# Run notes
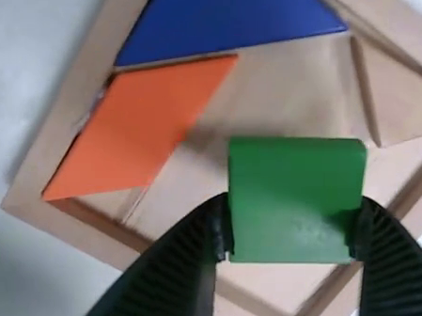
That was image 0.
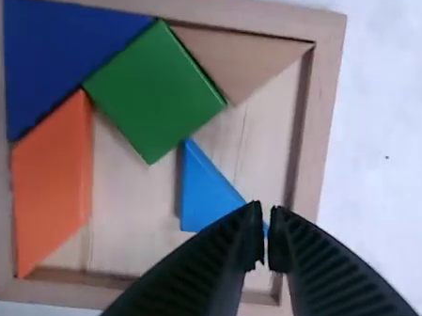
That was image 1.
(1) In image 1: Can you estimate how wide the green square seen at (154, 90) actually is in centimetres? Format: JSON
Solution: {"value_cm": 3.5}
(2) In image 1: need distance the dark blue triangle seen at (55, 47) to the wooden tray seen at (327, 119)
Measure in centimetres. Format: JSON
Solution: {"value_cm": 9.5}
